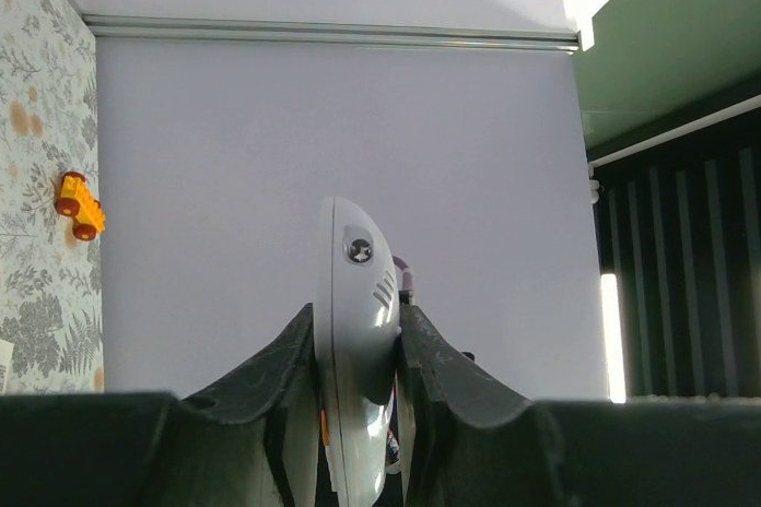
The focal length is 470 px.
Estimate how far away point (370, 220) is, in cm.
12.0
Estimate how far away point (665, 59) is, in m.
1.73
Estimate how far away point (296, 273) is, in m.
0.86
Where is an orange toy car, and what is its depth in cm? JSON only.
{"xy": [74, 204], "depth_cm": 64.6}
